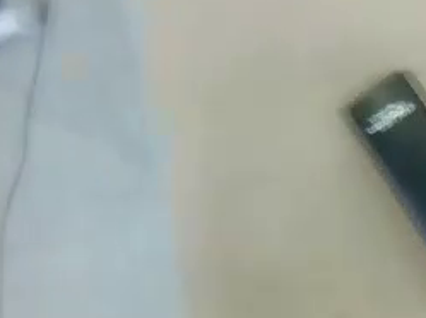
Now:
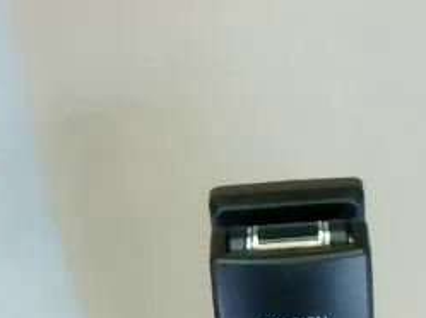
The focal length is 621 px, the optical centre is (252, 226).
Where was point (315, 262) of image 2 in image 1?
moved
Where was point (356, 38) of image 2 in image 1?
out of view
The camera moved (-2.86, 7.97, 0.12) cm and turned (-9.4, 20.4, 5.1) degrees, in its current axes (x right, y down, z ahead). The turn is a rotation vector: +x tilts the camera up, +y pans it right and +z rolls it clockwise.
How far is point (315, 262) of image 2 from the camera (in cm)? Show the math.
Match in image 1: it moved, so can't triangulate
Depth by eye ≈ 10.5 cm
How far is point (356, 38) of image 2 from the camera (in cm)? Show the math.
Match in image 1: out of view, so can't triangulate
Depth by eye ≈ 29.4 cm
